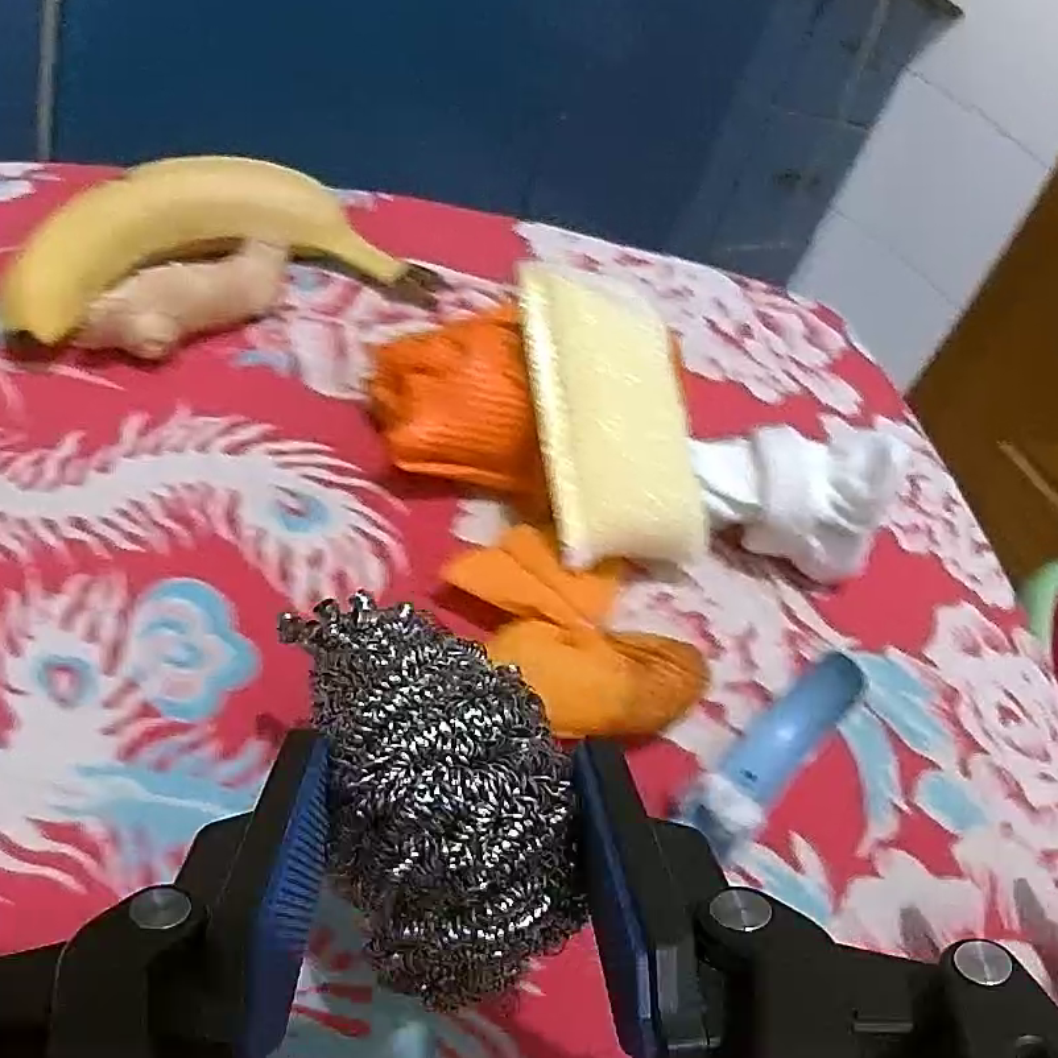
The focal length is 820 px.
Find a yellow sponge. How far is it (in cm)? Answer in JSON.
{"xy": [611, 421], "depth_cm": 21.8}
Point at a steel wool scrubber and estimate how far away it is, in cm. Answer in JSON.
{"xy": [446, 790], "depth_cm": 10.3}
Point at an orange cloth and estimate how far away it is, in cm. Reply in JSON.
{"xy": [453, 408], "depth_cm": 22.7}
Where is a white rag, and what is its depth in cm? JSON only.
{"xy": [809, 487], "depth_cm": 23.7}
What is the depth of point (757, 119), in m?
0.886
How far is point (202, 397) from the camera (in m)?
0.244
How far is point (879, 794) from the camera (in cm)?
21.3
